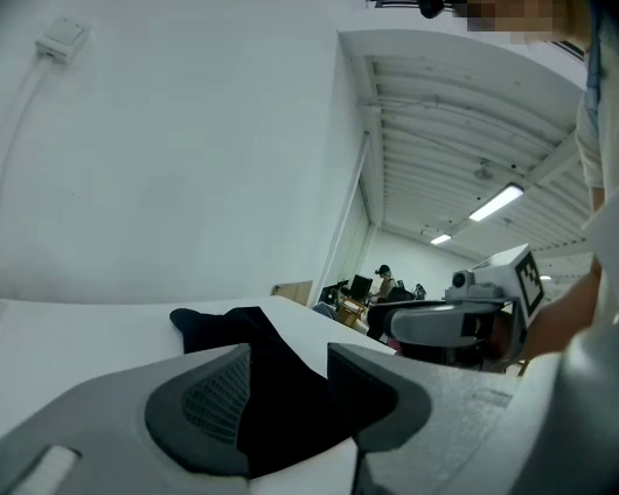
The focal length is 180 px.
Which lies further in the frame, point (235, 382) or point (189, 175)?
point (189, 175)

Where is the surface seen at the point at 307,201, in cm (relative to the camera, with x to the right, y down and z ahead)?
(-0.9, -28.6, 107.9)

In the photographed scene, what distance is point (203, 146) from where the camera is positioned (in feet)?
1.38

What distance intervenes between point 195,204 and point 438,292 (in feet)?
17.56

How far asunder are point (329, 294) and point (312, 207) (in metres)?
2.33

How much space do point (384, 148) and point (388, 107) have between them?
803 millimetres

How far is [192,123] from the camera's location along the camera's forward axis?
1.196 ft

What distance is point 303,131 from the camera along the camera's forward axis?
0.82m

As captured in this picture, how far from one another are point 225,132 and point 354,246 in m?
3.63

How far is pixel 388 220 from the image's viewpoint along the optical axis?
14.995ft

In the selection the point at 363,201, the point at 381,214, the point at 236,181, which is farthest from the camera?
the point at 381,214

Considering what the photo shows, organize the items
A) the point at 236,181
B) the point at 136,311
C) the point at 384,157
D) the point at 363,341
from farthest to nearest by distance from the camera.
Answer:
the point at 384,157 → the point at 236,181 → the point at 363,341 → the point at 136,311

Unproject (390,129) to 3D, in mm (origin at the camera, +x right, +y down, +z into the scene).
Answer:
(987, -1426, 1838)

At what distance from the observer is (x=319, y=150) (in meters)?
1.02

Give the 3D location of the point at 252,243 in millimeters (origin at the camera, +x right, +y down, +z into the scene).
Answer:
(-244, -19, 738)

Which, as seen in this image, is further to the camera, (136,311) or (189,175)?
(189,175)

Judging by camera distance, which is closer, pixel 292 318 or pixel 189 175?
pixel 189 175

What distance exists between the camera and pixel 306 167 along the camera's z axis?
0.95 metres

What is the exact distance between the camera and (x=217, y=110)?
1.350 feet

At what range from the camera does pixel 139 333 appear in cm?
21.4

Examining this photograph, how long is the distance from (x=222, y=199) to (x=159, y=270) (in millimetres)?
298

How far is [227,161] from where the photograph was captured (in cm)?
50.8

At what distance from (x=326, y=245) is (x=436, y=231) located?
377.8 centimetres
